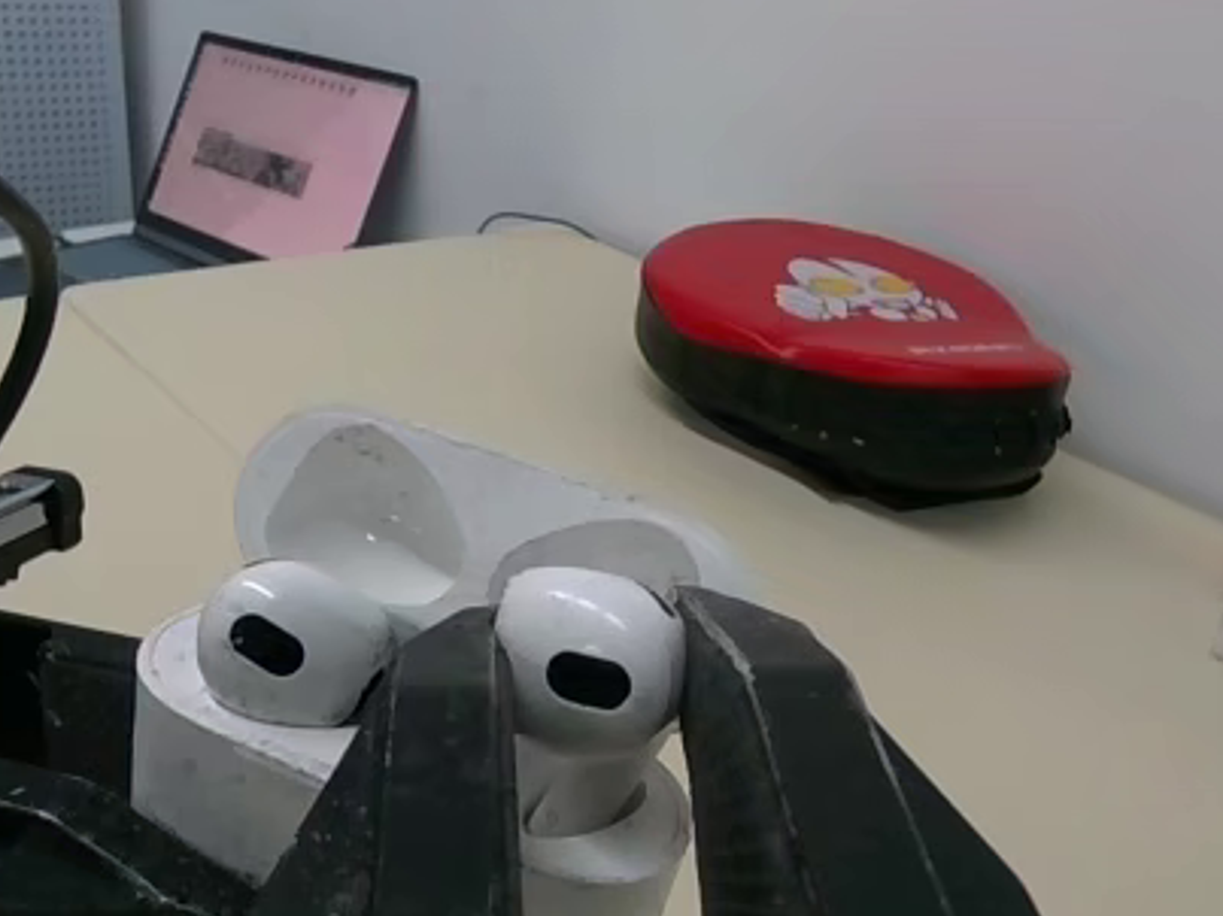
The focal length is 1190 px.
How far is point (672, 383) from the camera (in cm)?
59.6
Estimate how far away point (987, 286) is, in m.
0.609
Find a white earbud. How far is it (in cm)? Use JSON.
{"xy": [295, 644], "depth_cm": 10.4}
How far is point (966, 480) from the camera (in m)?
0.520
